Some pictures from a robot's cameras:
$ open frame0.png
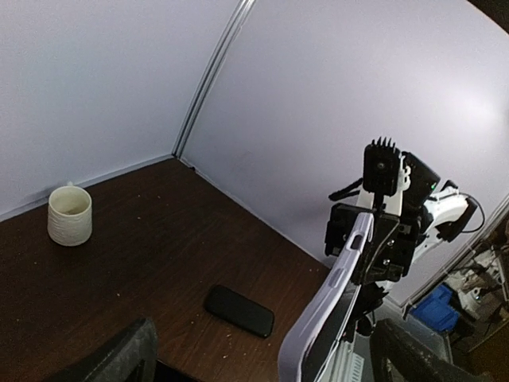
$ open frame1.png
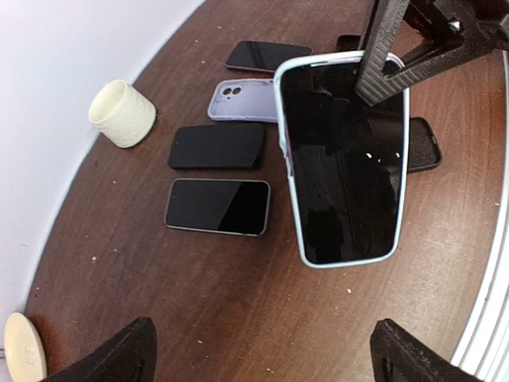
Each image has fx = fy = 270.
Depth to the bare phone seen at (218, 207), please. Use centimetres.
34.8
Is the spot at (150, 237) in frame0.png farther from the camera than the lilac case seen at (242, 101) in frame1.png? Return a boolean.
True
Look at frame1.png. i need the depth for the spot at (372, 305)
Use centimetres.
26.7
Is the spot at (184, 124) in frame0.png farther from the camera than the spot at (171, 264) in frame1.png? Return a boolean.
True
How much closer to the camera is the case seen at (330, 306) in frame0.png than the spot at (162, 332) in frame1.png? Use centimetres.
19.8
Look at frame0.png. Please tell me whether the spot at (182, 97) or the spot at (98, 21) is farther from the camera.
spot at (182, 97)
